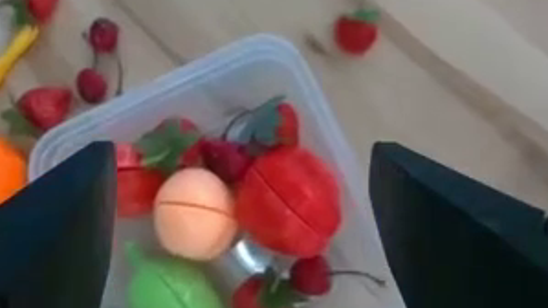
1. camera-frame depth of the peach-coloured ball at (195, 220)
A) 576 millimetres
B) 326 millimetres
B
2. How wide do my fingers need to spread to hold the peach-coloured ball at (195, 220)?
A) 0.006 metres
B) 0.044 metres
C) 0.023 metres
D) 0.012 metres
B
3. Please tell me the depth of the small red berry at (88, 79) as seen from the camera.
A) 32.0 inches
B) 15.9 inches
B
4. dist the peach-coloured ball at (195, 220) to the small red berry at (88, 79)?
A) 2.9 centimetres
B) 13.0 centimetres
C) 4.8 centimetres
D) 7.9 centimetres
B
